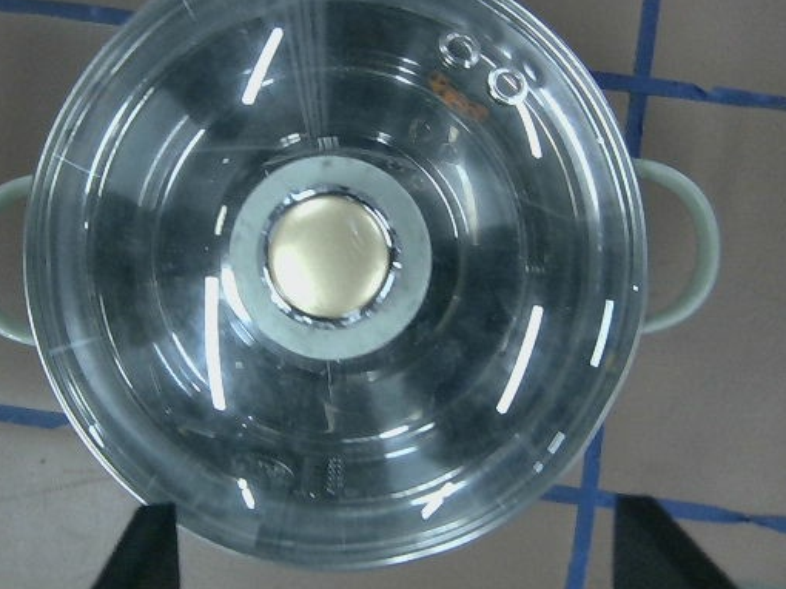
State the distance between the gripper fingertips and the lid. I need it in centimetres. No need to be exact. Don't use digits.

nine centimetres

